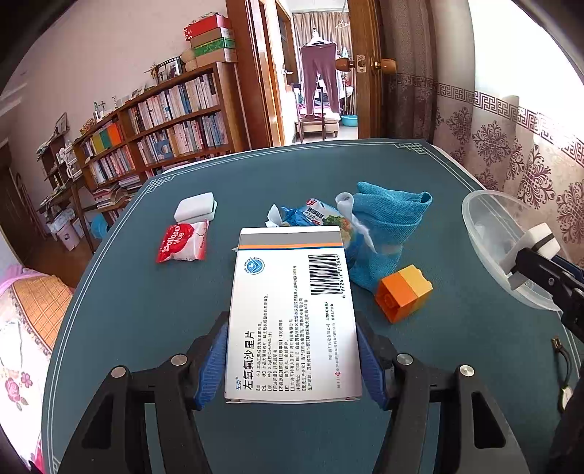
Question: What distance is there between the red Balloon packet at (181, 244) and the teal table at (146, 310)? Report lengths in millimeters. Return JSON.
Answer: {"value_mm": 92}

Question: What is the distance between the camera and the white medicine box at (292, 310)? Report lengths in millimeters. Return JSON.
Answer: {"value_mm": 108}

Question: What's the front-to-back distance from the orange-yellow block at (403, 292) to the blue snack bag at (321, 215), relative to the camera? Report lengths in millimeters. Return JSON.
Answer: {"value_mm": 82}

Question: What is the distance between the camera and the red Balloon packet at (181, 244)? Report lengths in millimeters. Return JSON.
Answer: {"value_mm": 255}

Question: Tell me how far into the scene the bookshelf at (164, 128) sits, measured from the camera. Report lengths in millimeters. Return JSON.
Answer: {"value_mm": 1094}

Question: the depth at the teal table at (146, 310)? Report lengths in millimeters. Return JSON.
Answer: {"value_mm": 219}

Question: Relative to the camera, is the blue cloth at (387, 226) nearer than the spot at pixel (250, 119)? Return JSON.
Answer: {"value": true}

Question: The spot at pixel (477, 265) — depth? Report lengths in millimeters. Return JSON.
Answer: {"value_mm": 204}

